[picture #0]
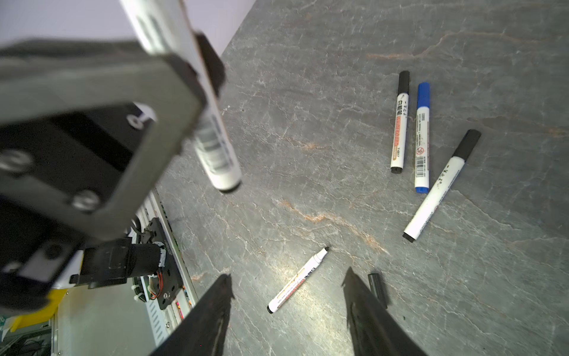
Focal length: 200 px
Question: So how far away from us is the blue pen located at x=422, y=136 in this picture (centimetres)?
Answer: 24.6 cm

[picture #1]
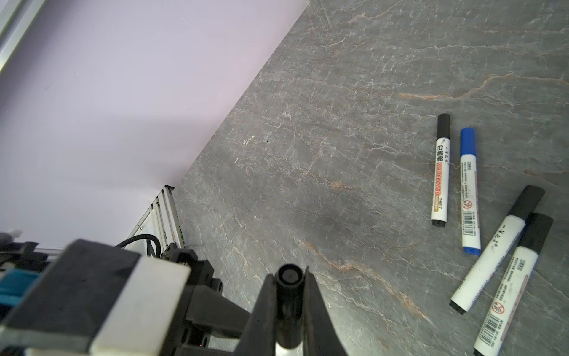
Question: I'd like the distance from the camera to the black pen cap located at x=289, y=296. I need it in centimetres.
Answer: 8.1 cm

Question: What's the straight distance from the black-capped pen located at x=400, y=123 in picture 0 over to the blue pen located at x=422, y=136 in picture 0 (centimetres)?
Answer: 3.1 cm

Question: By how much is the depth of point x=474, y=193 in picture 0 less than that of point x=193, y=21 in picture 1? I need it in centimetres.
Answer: 26.0 cm

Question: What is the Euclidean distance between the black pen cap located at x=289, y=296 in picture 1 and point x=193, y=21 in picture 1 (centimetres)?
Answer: 59.9 cm

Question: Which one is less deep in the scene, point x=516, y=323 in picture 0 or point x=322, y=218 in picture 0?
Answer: Point x=516, y=323 in picture 0

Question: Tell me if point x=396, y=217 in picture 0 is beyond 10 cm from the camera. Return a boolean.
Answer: True

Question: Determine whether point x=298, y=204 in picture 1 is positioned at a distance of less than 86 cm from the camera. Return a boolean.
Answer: True

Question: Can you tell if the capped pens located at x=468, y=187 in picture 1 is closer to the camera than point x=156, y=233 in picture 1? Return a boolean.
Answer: True

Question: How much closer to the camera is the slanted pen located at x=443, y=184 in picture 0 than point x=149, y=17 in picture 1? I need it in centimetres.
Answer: 21.1 cm

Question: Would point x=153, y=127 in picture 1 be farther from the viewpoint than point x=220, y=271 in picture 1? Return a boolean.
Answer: True

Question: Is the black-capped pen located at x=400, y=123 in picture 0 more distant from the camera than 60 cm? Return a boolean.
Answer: False

